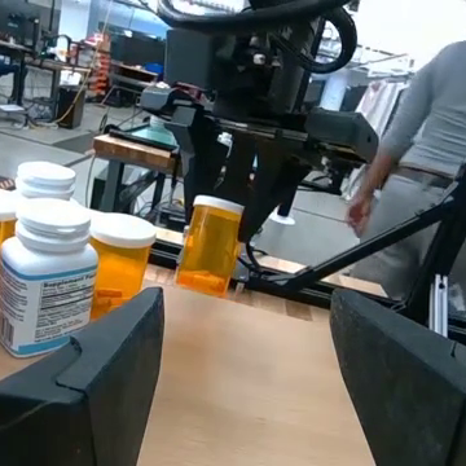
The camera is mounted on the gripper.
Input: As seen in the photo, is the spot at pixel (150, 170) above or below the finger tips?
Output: Above
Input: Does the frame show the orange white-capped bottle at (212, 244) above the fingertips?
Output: Yep
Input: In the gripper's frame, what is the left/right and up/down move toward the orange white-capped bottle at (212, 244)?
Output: 0.014 m left, then 0.054 m down
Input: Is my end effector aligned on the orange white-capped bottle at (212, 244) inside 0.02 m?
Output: Nope
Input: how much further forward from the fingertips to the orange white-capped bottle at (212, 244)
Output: 0.188 m
